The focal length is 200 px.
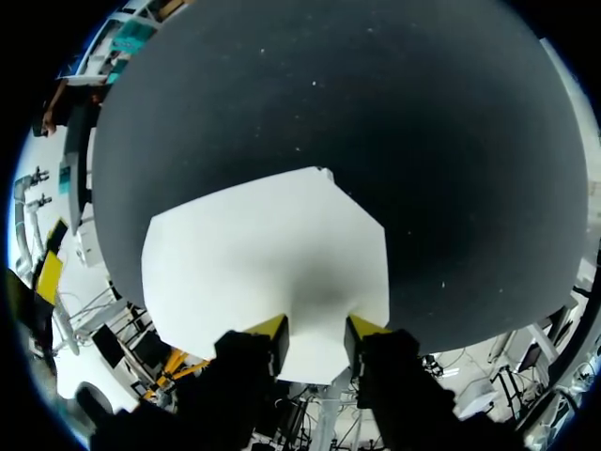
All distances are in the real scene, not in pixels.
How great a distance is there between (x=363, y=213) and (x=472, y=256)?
0.415ft

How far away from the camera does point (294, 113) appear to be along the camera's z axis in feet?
0.48

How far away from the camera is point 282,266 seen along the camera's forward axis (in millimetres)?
126

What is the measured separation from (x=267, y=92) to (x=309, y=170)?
108 millimetres

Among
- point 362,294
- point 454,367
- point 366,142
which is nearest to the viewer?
point 362,294

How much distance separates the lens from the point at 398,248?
6.24 inches

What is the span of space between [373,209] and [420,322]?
0.425ft

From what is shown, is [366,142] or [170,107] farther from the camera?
[170,107]

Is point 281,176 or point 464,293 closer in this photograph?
point 281,176

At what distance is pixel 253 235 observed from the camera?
0.13 m

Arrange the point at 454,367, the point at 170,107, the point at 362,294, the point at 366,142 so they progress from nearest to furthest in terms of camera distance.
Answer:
the point at 362,294, the point at 366,142, the point at 170,107, the point at 454,367

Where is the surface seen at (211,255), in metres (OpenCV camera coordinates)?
(-0.079, 0.011, 0.138)

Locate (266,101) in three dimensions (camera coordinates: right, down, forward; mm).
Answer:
(-45, -131, 148)

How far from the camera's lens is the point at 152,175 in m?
0.21

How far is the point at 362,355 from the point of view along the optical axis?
0.250 feet

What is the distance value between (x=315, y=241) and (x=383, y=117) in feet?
0.38

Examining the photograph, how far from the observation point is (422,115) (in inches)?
4.78

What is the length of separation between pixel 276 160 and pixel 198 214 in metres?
0.08

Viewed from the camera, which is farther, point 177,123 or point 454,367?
point 454,367

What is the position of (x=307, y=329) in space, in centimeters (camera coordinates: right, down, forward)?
(-0.4, 5.9, 12.3)

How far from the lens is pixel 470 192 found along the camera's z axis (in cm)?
12.8

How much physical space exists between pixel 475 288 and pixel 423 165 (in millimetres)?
136

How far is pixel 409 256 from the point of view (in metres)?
0.16
